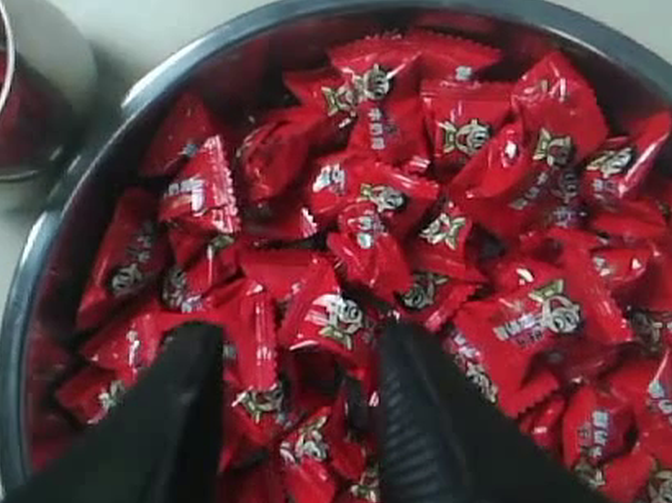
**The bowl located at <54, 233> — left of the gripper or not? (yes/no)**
Yes

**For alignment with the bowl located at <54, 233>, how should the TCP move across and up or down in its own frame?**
The alignment correction needed for the bowl located at <54, 233> in the gripper's frame is 7.1 cm to the left and 3.0 cm down.

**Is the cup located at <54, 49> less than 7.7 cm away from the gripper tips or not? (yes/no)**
No

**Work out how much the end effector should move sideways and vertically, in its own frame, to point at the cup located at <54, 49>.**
To line the gripper up with the cup located at <54, 49> in its own frame, it should move 6.9 cm to the left and 2.2 cm up.

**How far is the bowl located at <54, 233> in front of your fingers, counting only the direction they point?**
Along the tool axis, the bowl located at <54, 233> sits beyond the tool tip by 11.4 cm.

